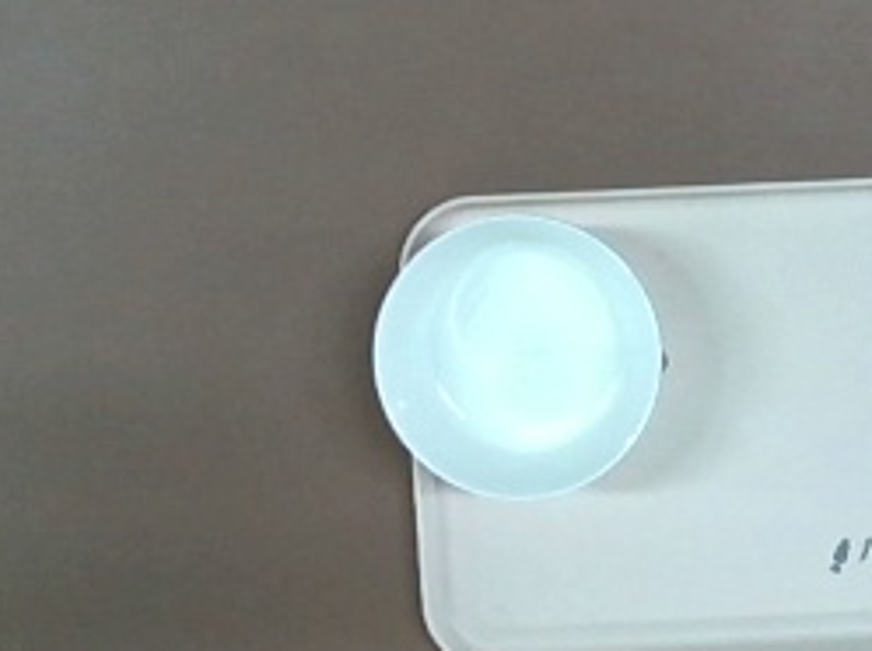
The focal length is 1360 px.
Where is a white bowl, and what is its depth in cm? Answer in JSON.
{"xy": [520, 362], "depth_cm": 60.0}
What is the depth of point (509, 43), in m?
0.602
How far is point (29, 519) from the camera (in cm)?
62.5
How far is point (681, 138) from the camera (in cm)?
60.7
